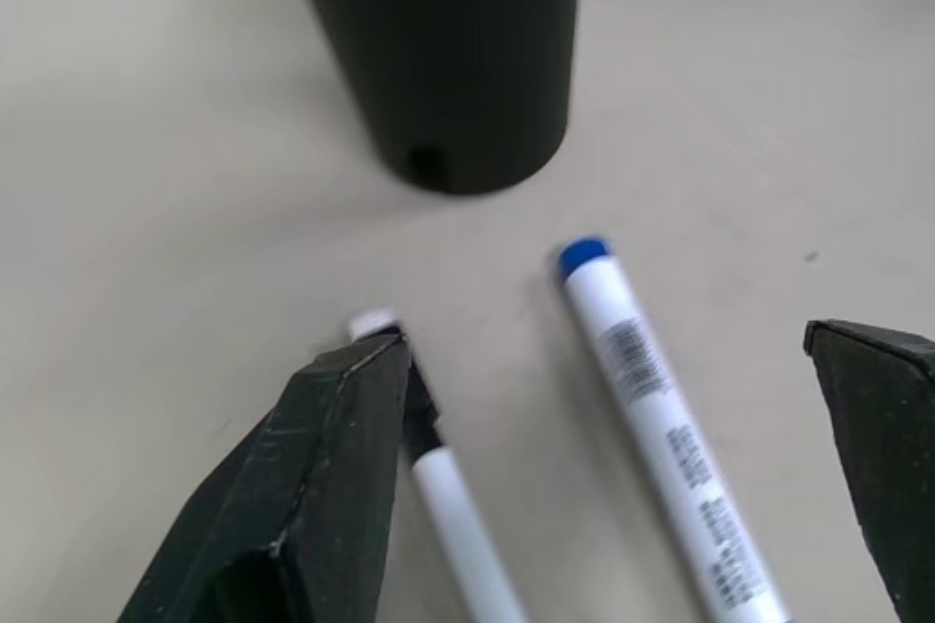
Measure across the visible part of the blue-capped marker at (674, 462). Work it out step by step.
True span ≈ 1.4 cm
Opposite edges: (651, 474), (706, 448)
Apparent span = √((706 - 651)² + (474 - 448)²) = 61 px
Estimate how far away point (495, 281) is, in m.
0.192
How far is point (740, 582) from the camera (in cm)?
15.0
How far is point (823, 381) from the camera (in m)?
0.104
